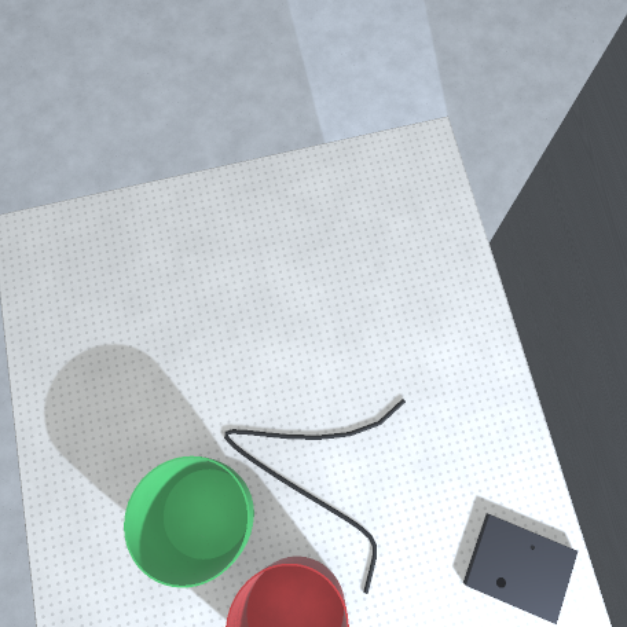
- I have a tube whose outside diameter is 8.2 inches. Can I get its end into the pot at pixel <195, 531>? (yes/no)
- no
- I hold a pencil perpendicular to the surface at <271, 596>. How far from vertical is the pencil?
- 0 degrees
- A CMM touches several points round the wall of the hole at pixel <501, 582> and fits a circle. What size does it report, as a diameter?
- 0.4 inches
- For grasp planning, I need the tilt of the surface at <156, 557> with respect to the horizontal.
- 82 degrees
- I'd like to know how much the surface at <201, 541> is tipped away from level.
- 0 degrees
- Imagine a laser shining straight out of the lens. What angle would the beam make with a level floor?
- 75 degrees
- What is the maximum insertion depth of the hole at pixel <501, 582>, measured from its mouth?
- 0.4 inches
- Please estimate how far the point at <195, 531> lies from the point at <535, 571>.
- 14.1 inches
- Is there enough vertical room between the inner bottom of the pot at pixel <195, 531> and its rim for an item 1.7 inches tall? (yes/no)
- yes
